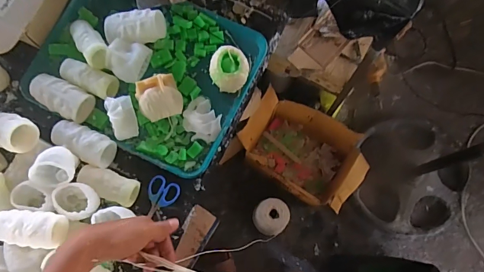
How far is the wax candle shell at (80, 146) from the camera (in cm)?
71.8
